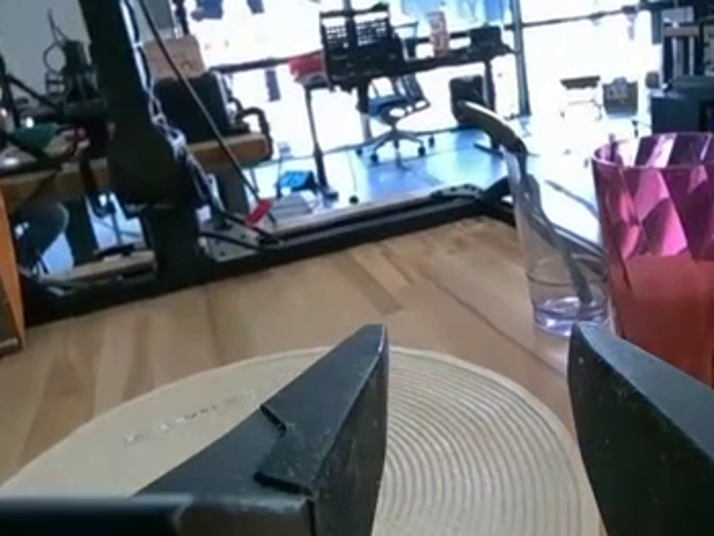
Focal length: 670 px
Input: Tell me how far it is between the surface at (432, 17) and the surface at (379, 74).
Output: It comes to 73.6 centimeters.
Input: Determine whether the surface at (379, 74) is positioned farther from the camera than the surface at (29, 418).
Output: Yep
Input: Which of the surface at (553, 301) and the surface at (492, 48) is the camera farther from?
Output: The surface at (492, 48) sits farther back.
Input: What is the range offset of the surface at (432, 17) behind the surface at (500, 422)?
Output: About 427.7 centimeters further away.
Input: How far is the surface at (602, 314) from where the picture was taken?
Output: Estimated at 50.0 centimeters.
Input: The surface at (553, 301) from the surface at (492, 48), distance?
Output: Somewhere around 451.1 centimeters.
